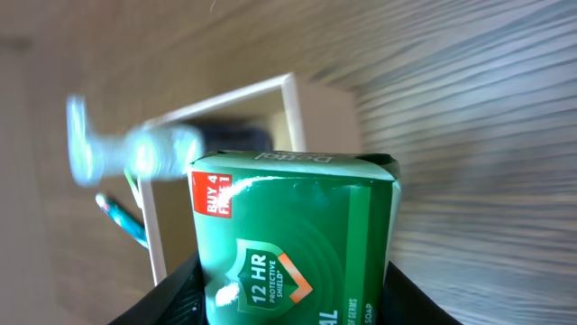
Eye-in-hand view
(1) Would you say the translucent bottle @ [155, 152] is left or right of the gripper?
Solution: left
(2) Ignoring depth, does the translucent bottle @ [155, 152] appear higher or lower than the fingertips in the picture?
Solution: higher
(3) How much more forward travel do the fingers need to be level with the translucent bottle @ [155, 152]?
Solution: 13.1 centimetres
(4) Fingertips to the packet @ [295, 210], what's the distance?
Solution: 3.4 centimetres
